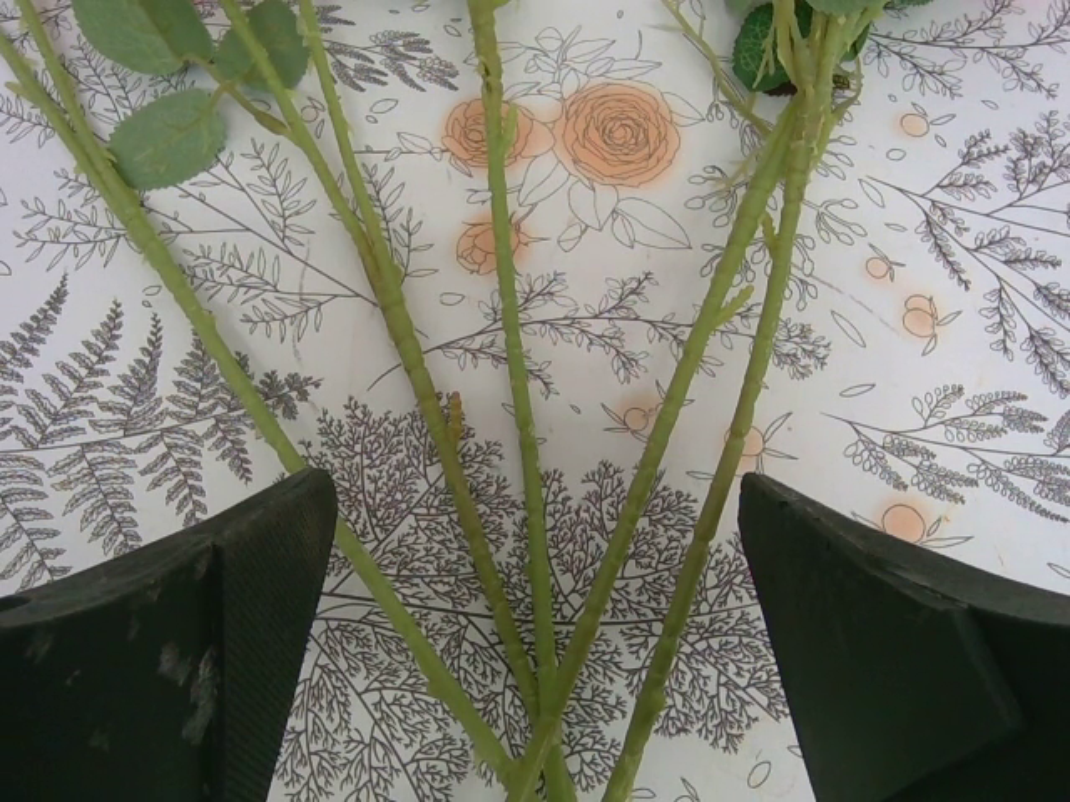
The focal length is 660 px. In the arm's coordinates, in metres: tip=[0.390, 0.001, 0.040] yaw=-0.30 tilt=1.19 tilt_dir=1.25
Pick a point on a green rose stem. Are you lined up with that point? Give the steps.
Green rose stem: pixel (72, 129)
Going straight down, the gripper lands at: (530, 504)
Error right in the picture ≈ -0.143 m
Error up in the picture ≈ 0.115 m
Picture right, in the arm's axes = (cos(yaw), sin(yaw)) = (cos(-0.30), sin(-0.30)) = (0.955, -0.296)
Picture up, in the arm's axes = (-sin(yaw), cos(yaw)) = (0.296, 0.955)
Move = error right × picture right + error up × picture up = -0.143 × (0.955, -0.296) + 0.115 × (0.296, 0.955) = (-0.103, 0.152) m
New position = tip + move = (0.390, 0.001) + (-0.103, 0.152) = (0.287, 0.153) m
Distance to move = √((-0.103)² + 0.152²) = 0.184 m
Lined up (within 0.02 m)? 0.184 ≥ 0.02, so no
